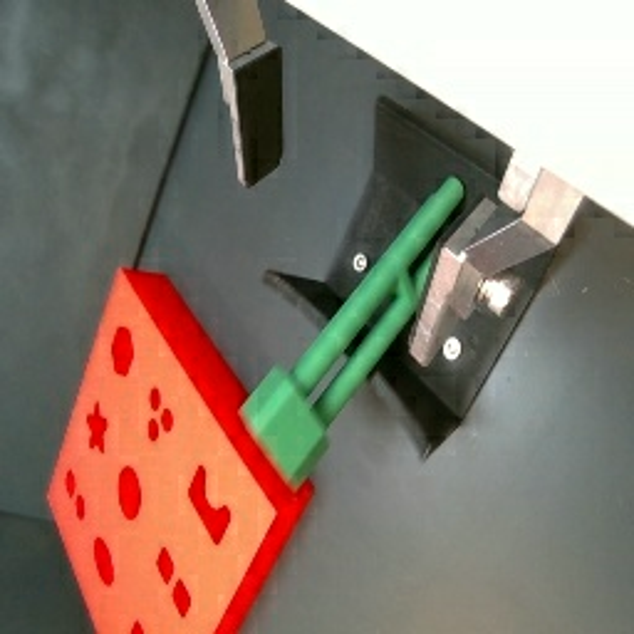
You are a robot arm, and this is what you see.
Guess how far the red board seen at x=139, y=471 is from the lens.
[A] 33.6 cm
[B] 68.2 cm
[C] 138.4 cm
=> A
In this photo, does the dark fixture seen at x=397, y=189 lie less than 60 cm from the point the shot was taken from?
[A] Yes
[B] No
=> A
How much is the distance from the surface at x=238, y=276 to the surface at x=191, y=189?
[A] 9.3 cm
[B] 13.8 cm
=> A
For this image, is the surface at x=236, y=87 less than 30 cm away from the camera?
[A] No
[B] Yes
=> B
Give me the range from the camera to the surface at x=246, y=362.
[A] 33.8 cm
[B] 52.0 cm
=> A
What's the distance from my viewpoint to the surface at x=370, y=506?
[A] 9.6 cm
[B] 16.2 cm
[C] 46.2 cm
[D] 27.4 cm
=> D
